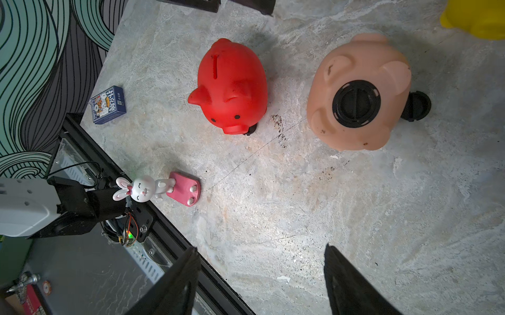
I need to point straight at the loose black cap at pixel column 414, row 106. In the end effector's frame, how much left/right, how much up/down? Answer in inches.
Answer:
Move the gripper 8.2 inches to the right and 1.4 inches up.
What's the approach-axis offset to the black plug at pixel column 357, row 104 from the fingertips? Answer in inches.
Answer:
4.8 inches.
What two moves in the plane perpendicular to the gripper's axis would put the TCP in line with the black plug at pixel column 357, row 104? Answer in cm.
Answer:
The sideways and vertical offset from the gripper's axis to the black plug at pixel column 357, row 104 is 10.0 centimetres to the right and 5.0 centimetres up.
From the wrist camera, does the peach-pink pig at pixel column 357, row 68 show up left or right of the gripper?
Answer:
Right, judging by the image.
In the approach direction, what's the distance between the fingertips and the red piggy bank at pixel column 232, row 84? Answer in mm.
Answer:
About 175 millimetres along the axis.
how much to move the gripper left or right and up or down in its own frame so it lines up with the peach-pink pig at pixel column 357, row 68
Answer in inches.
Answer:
The alignment correction needed for the peach-pink pig at pixel column 357, row 68 in the gripper frame is 3.8 inches to the right and 3.2 inches up.
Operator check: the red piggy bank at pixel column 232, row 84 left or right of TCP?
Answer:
Pretty sure it's left.
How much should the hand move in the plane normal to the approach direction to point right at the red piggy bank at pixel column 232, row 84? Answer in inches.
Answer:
The in-plane displacement from the gripper axis to the red piggy bank at pixel column 232, row 84 amounts to 1.3 inches to the left and 2.5 inches up.
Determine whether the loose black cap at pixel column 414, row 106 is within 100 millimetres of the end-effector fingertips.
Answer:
Nope
